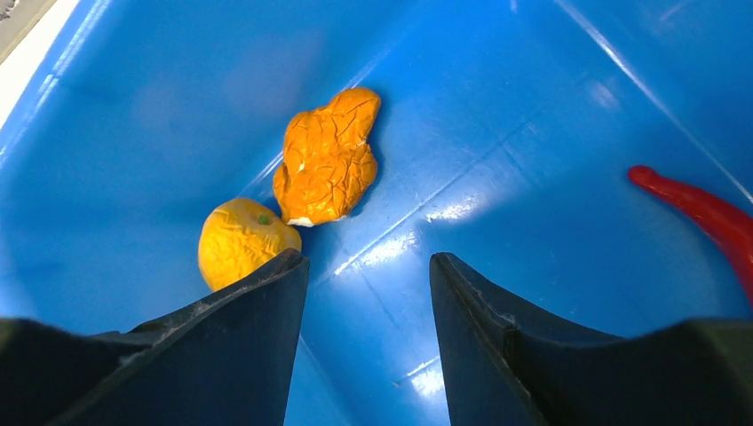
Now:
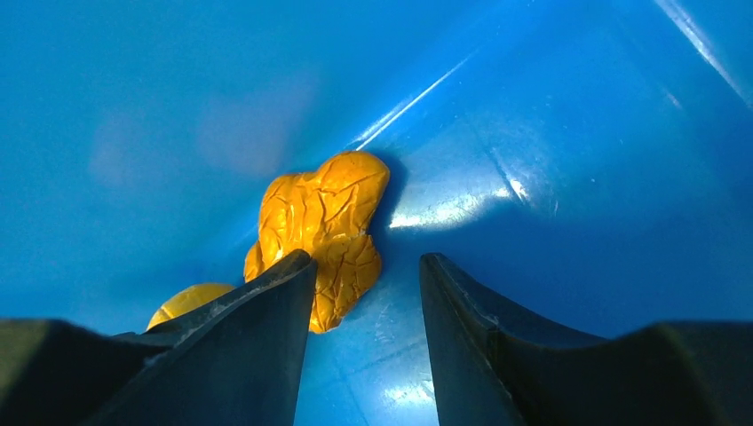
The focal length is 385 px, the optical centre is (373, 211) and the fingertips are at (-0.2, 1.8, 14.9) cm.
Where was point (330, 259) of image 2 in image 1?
[341, 161]
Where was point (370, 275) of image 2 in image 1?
[371, 172]
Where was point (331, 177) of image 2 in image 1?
[340, 105]
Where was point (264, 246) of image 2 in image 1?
[288, 163]
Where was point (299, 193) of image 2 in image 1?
[316, 119]
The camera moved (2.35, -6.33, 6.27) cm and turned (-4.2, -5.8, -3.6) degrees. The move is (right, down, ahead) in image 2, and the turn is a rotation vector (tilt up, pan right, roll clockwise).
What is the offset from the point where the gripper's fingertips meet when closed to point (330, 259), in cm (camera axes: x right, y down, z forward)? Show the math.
Same point in image 1: (341, 161)
Lens distortion: small
Corrected for the turn = (341, 161) rotated by (4.2, 5.8, 3.6) degrees = (384, 131)
Parallax in y = 131 − 259 = -128 px
Pixels from centre = 131 − 211 = -80 px
Depth = (focal length × move down − pixels from centre × move ahead) ÷ parallax = (385 × (-6.33) − (-80) × 6.27) ÷ (-128) = (-2437.05 − (-501.6)) ÷ (-128) = -1935.45 ÷ (-128) = 15.1 cm
Right of the camera = (x − centre x) × depth ÷ focal length = (330 − 373) × 15.1 ÷ 385 = -1.7 cm
Down from the camera = (y − centre y) × depth ÷ focal length = (259 − 211) × 15.1 ÷ 385 = 1.9 cm
Offset = (right, down, depth) − fingertips = (-1.7, 1.9, 15.1) − (-0.2, 1.8, 14.9) = (-1.5, 0.1, 0.2) cm
Would the fingertips close on that exact spot? yes
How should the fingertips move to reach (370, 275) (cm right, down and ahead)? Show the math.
Same point in image 1: (371, 172)
Lens distortion: small
Corrected for the turn = (371, 172) rotated by (4.2, 5.8, 3.6) degrees = (414, 144)
Parallax in y = 144 − 275 = -131 px
Pixels from centre = 144 − 211 = -67 px
Depth = (focal length × move down − pixels from centre × move ahead) ÷ parallax = (385 × (-6.33) − (-67) × 6.27) ÷ (-131) = (-2437.05 − (-420.09)) ÷ (-131) = -2016.96 ÷ (-131) = 15.4 cm
Right of the camera = (x − centre x) × depth ÷ focal length = (370 − 373) × 15.4 ÷ 385 = -0.1 cm
Down from the camera = (y − centre y) × depth ÷ focal length = (275 − 211) × 15.4 ÷ 385 = 2.6 cm
Offset = (right, down, depth) − fingertips = (-0.1, 2.6, 15.4) − (-0.2, 1.8, 14.9) = (0.1, 0.8, 0.5) cm
Would the fingertips close on that exact spot? yes
